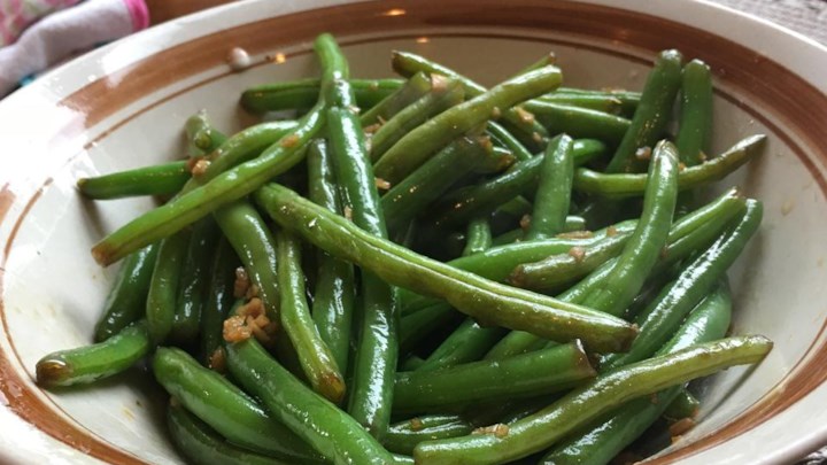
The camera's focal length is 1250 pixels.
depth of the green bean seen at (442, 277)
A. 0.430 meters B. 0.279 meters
B

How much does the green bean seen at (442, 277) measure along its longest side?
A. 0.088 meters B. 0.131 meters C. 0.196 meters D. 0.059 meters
A

